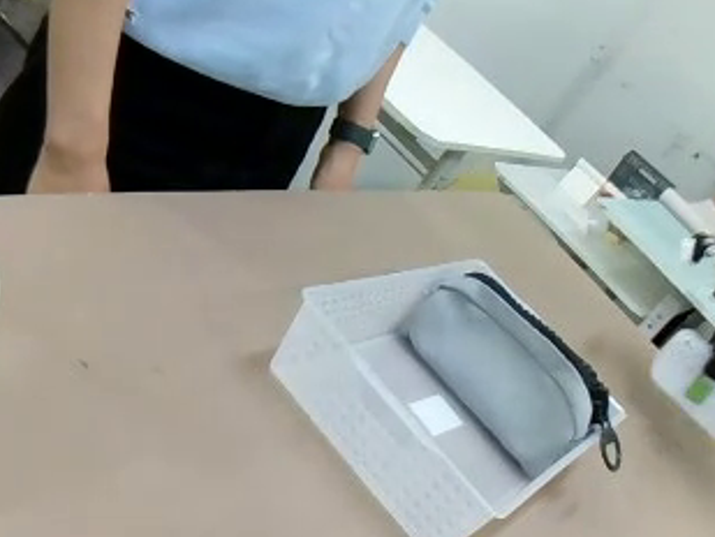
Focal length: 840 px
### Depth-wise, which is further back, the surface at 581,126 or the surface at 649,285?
surface at 581,126

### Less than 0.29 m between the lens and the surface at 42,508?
no

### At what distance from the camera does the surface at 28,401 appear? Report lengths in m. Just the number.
0.475

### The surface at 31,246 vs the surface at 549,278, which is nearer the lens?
surface at 31,246

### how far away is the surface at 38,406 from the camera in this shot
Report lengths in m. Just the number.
0.475

